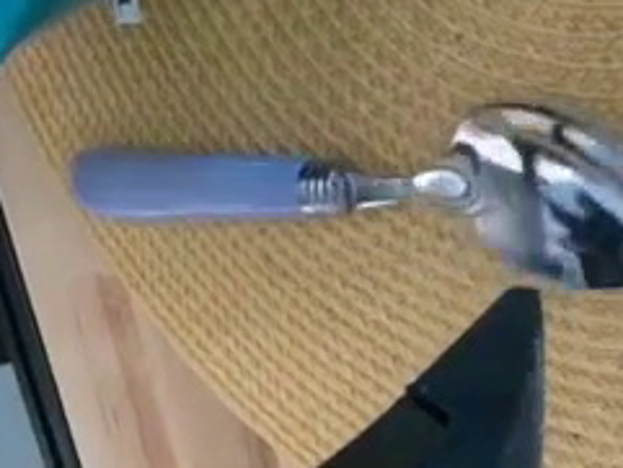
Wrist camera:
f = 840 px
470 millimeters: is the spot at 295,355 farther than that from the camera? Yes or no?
No.

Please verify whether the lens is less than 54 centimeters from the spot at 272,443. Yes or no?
Yes.

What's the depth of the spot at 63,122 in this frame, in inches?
9.8

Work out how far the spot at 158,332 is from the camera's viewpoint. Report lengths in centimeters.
25.2

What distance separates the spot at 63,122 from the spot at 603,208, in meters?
0.162

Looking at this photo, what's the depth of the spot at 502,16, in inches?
5.8

